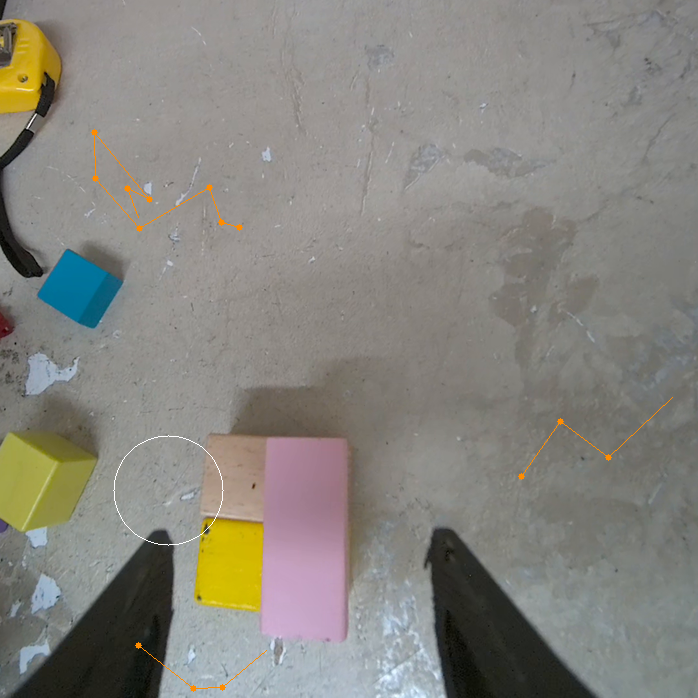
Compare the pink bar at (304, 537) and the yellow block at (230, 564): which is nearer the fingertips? pink bar
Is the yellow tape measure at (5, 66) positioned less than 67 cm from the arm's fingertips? Yes.
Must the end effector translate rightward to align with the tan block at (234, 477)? No.
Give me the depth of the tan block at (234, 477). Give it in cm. 17.4
